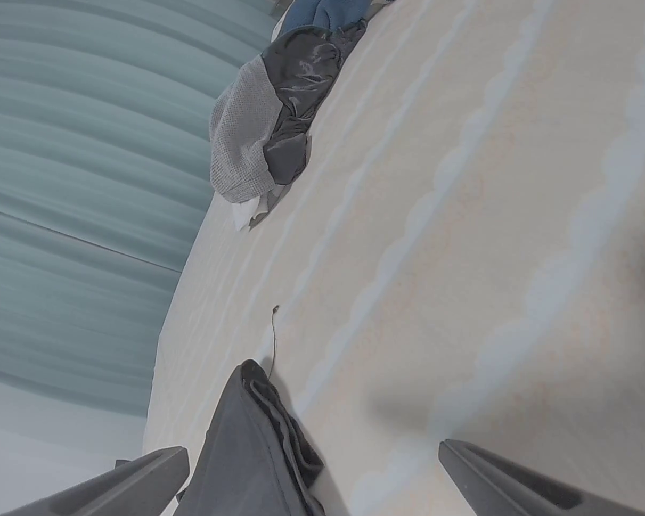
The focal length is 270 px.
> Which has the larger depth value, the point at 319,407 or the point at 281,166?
the point at 281,166
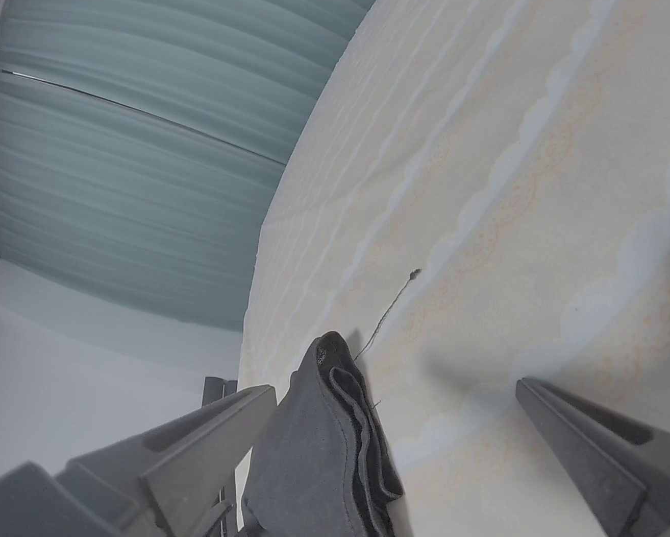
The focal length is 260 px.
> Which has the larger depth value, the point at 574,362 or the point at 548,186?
the point at 548,186
